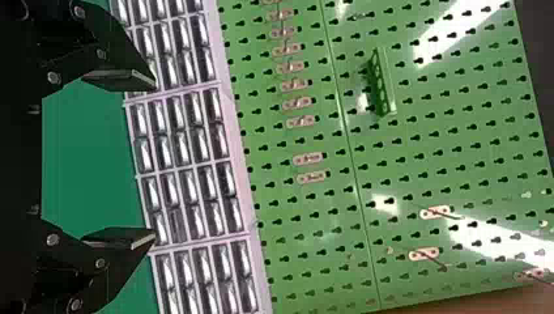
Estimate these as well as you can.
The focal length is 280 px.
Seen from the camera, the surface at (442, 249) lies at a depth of 72.4 centimetres.
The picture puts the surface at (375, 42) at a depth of 75.0 centimetres.
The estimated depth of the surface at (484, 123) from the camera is 72.8 centimetres.
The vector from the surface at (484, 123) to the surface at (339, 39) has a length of 44.0 centimetres.
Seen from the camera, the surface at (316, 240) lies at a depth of 74.2 centimetres.
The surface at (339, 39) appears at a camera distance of 76.9 centimetres.
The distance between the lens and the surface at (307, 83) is 75.6 centimetres.
